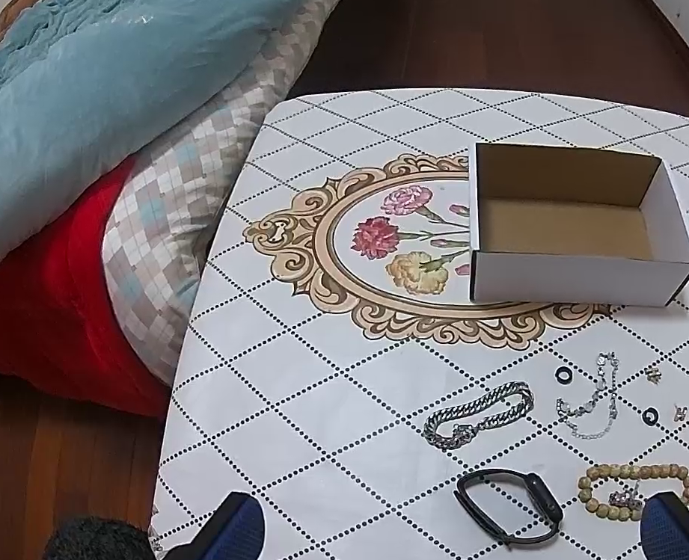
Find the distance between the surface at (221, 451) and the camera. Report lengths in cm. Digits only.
34.2
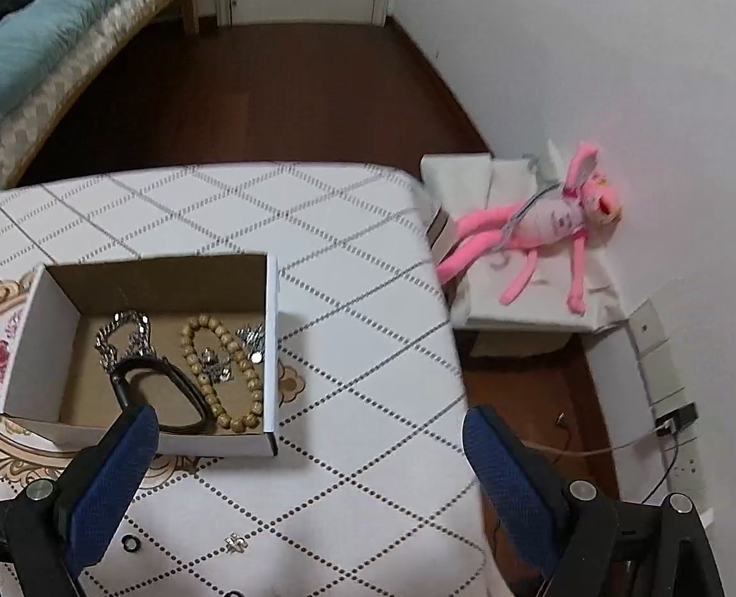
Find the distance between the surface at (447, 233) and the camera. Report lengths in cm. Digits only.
50.2
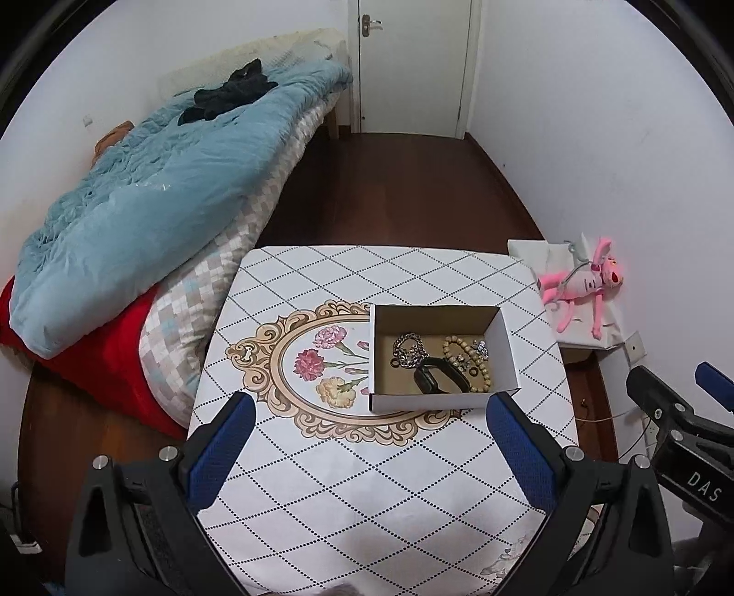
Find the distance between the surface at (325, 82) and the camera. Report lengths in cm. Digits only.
109.5
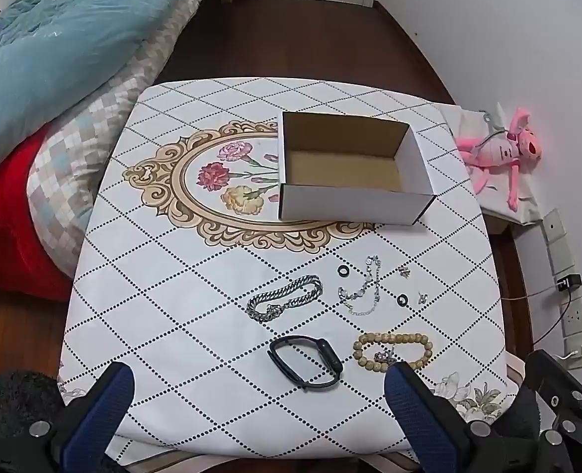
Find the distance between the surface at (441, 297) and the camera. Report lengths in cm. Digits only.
33.6
